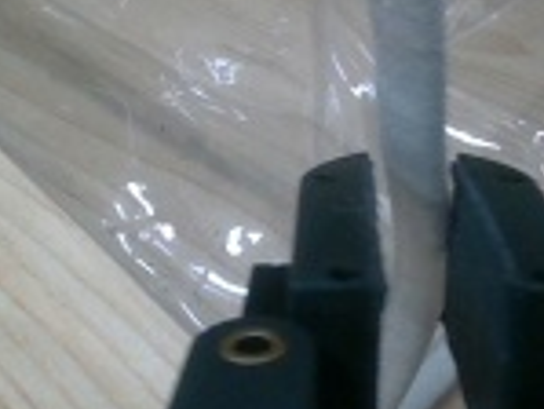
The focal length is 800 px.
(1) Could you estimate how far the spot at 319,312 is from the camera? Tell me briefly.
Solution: Along the camera's viewing axis, the spot at 319,312 is 3.0 in out.
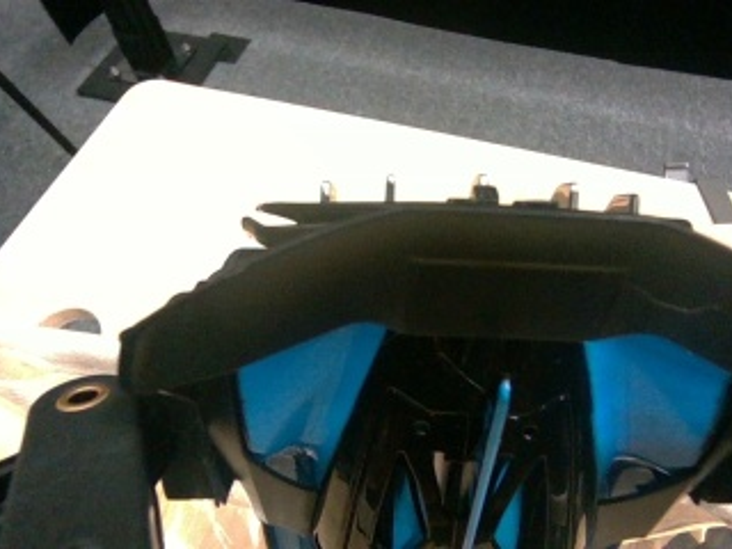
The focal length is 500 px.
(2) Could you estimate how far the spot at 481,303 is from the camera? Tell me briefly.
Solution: Along the camera's viewing axis, the spot at 481,303 is 2.1 in out.
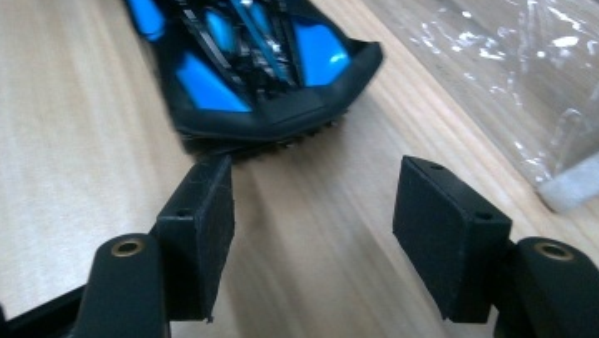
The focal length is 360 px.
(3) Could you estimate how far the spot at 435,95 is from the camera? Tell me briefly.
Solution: Along the camera's viewing axis, the spot at 435,95 is 6.0 in out.
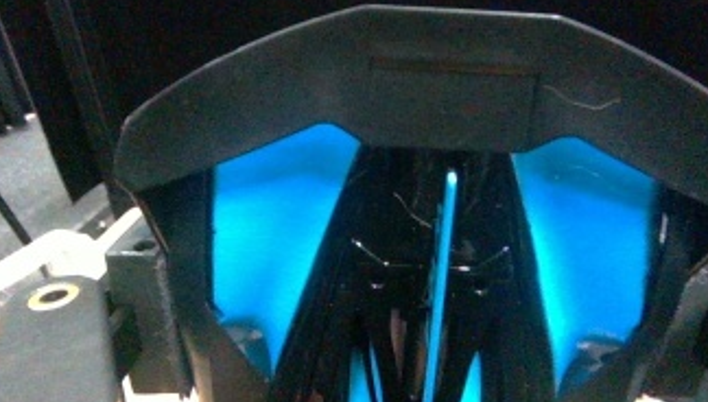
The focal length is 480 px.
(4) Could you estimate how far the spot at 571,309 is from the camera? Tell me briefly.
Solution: Along the camera's viewing axis, the spot at 571,309 is 2.8 in out.
